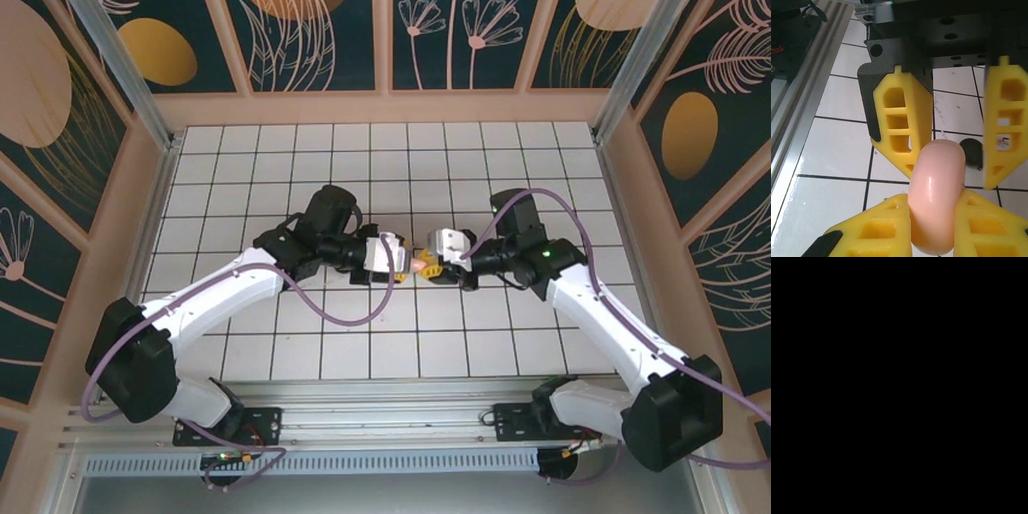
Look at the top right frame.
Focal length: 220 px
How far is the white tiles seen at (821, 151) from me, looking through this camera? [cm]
Around 31.9 centimetres.
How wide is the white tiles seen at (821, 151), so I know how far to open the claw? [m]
Around 0.094 metres.
